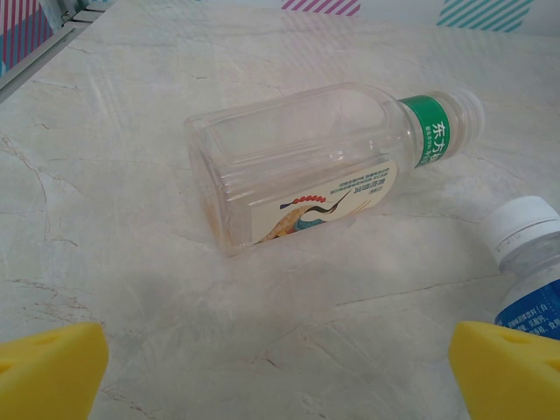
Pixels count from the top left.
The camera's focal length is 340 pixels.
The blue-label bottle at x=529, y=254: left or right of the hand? Right
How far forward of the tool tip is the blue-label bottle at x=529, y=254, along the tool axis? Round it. Roughly 2 in
